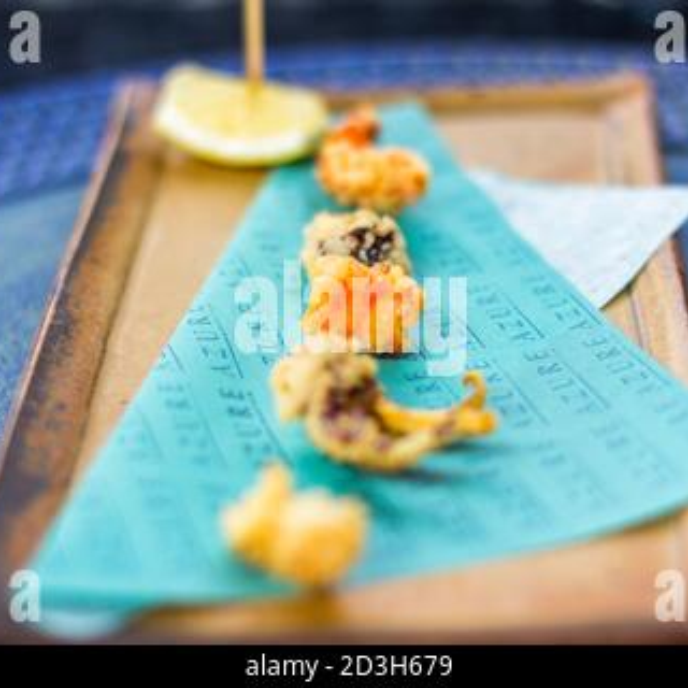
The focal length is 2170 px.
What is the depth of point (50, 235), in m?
0.750
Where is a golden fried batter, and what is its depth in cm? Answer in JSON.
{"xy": [368, 411], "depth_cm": 57.6}
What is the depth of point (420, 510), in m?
0.549
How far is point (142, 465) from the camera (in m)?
0.559
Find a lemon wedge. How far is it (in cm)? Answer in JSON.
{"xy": [237, 119], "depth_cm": 78.0}
